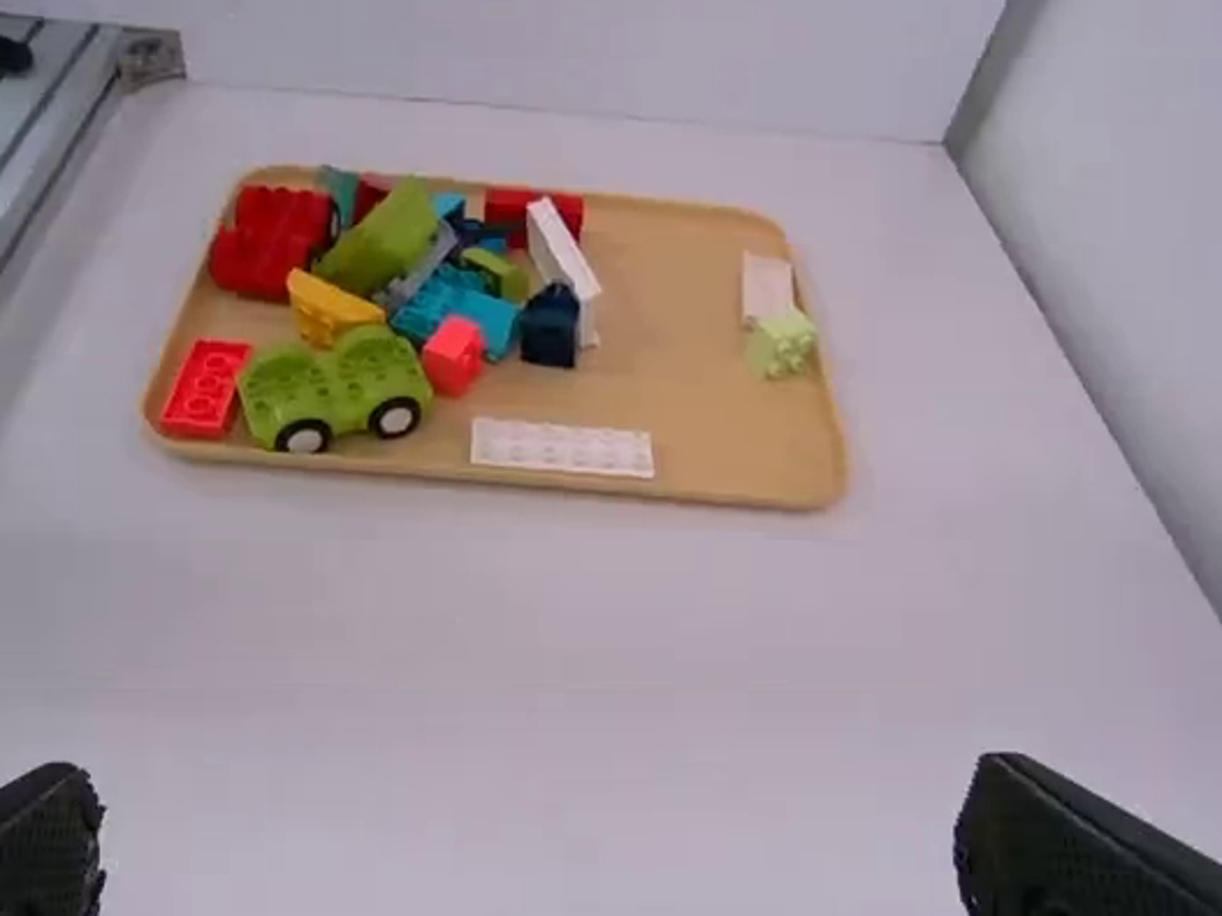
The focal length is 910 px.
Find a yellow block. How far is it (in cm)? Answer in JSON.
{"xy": [335, 311], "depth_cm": 50.1}
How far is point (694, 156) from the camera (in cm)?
71.0
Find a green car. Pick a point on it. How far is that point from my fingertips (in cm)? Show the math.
Where the fingertips would meet: at (535, 810), depth ≈ 9.5 cm
Green car: at (330, 395), depth ≈ 46.5 cm
Forward = object depth − fingertip depth = 46.5 − 9.5 = 37.0 cm
Right of the fingertips ≈ -10.2 cm
Down from the fingertips ≈ -7.6 cm
Total distance = √(forward² + right² + down²) = √(37.0² + (-10.2)² + (-7.6)²) = 39.1 cm
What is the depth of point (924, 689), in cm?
42.1
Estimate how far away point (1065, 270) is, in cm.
63.7
